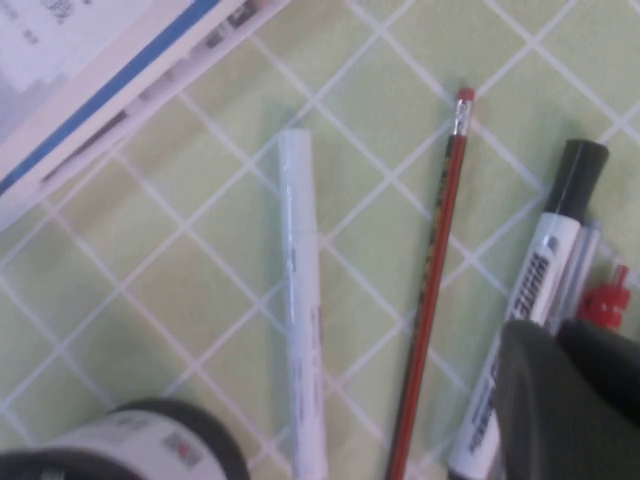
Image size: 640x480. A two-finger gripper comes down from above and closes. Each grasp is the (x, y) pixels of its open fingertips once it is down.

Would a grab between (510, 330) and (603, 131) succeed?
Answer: Yes

